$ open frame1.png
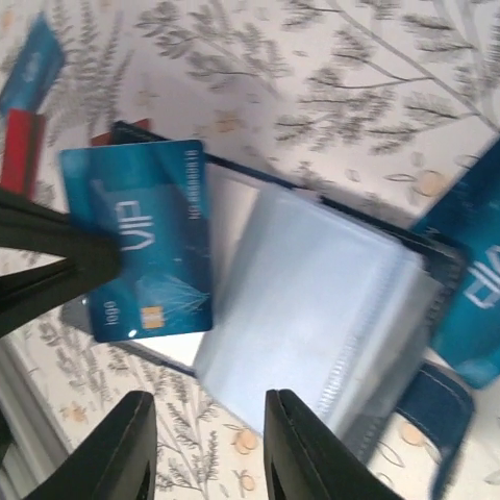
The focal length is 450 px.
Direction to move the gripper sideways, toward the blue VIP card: left.
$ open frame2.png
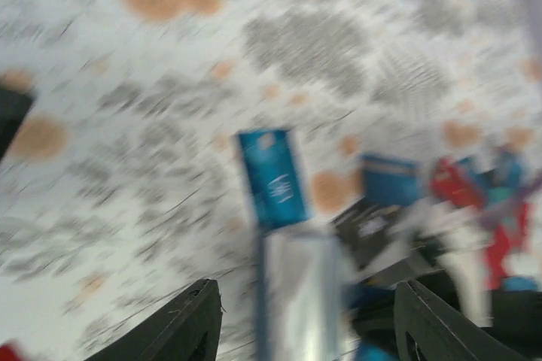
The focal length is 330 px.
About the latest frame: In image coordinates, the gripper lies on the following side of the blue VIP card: left.
